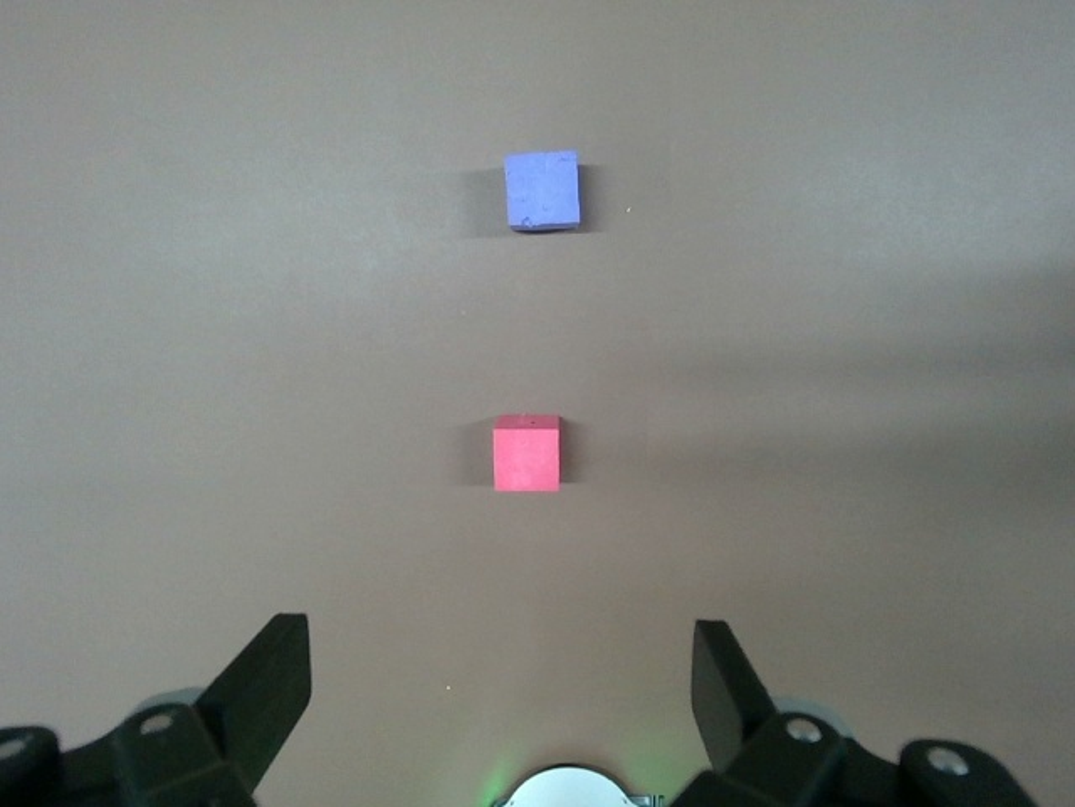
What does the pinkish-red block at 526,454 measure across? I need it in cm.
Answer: 6.3 centimetres
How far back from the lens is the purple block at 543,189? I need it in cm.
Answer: 55.1 centimetres
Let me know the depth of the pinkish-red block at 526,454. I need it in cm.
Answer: 59.9 centimetres
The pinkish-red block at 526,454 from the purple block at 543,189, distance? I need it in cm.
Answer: 23.3 centimetres
